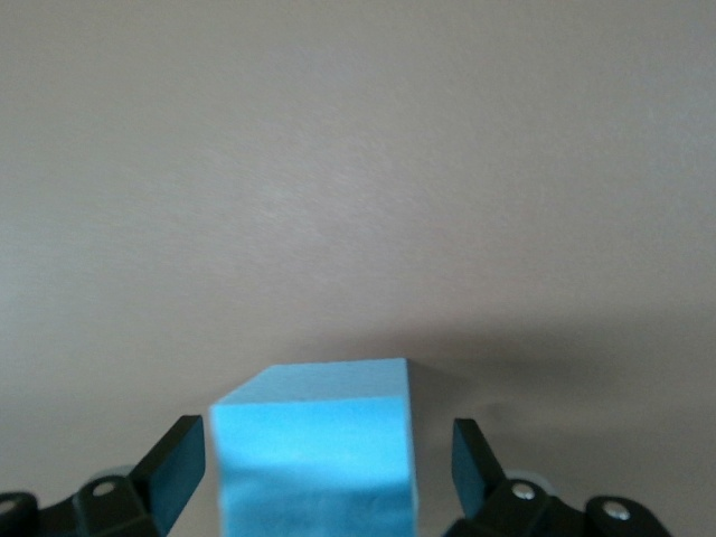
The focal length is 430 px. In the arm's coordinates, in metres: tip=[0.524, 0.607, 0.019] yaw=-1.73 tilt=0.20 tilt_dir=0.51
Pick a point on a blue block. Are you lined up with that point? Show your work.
Blue block: at (313, 448)
Going straight down, the gripper lands at: (332, 427)
Gap right in the picture ≈ 0.002 m
Gap up in the picture ≈ 0.007 m (measured in the arm's xy plane; from this camera angle, the point appears below the landing spot)
Picture right, in the arm's axes = (cos(yaw), sin(yaw)) = (cos(-1.73), sin(-1.73)) = (-0.159, -0.987)
Picture up, in the arm's axes = (-sin(yaw), cos(yaw)) = (0.987, -0.159)
Move = gap right × picture right + gap up × picture up = 0.002 × (-0.159, -0.987) + 0.007 × (0.987, -0.159) = (0.007, -0.003) m
New position = tip + move = (0.524, 0.607) + (0.007, -0.003) = (0.531, 0.604) m
Length of the move = √(0.007² + (-0.003)²) = 0.008 m
Lined up (within 0.02 m)? 0.008 < 0.02, so yes
